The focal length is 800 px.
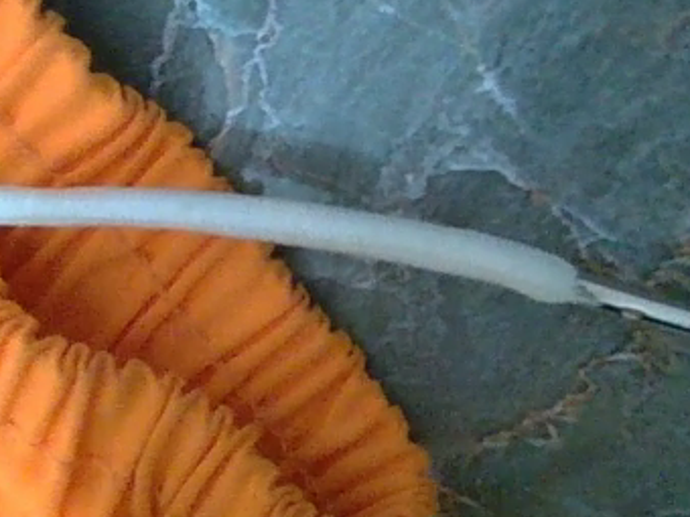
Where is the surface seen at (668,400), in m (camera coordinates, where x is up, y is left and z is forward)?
(-0.014, -0.031, 0.079)

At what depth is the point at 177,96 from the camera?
87 mm

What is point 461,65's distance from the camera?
7.5 centimetres

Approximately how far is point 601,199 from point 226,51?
4.0cm

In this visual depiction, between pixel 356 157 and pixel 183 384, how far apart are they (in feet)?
0.10

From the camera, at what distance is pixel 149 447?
3.23 inches

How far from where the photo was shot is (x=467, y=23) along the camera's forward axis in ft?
0.24

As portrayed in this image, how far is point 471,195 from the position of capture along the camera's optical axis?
0.08m

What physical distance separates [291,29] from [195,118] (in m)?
0.01

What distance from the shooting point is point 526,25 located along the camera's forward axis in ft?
0.23

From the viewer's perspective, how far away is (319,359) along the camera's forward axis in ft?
0.28

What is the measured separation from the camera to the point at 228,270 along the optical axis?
84 mm

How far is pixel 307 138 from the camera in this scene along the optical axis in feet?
0.27

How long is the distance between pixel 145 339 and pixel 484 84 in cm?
4.4

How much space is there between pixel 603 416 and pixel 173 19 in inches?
2.41

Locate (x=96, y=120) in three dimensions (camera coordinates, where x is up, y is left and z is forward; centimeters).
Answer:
(1.4, 2.6, 8.1)

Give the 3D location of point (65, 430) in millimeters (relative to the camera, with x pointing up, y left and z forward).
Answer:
(-18, 29, 81)
